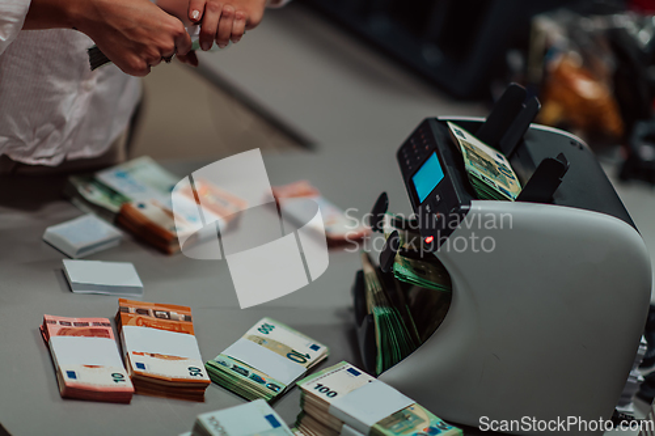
real length of the white paper slip located at (83, 236): 90 mm
